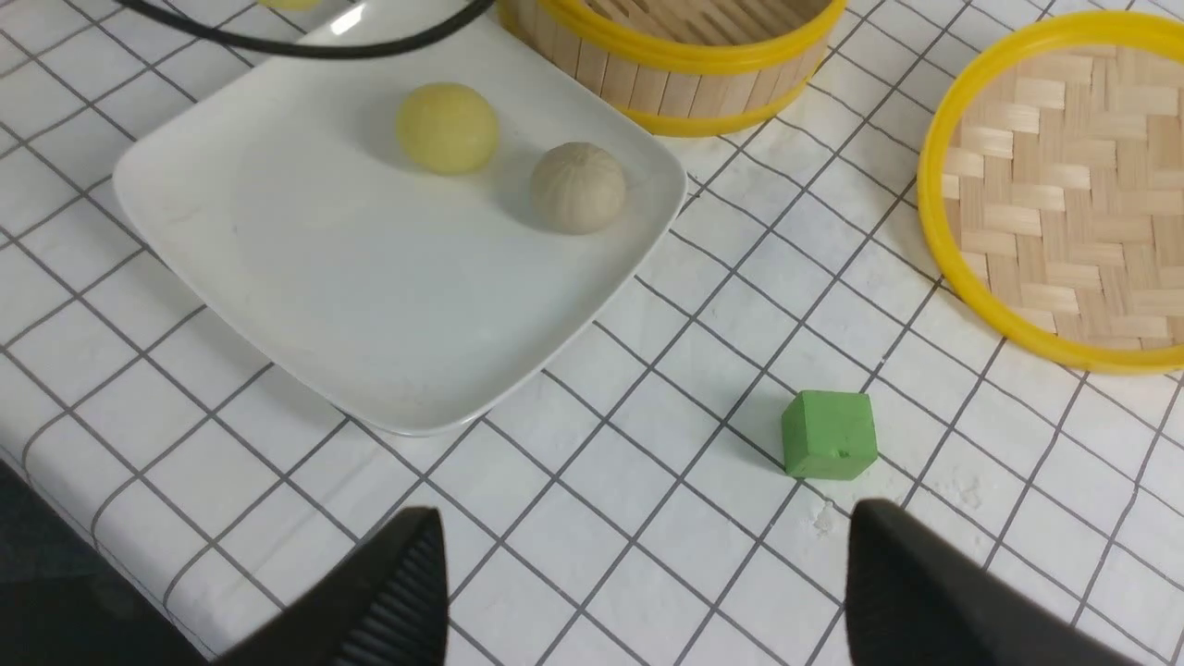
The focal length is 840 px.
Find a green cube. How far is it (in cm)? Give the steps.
Pixel: (828, 426)
Edges: (783, 435), (874, 435)
Size in the image = 874 - 783 = 91 px
Real size: about 4.3 cm
Distance from the camera = focal length * real size / size in the image = 840 * 4.3 / 91 = 39.7 cm
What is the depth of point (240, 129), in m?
0.463
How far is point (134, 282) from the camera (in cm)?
42.2
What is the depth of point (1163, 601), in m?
0.414
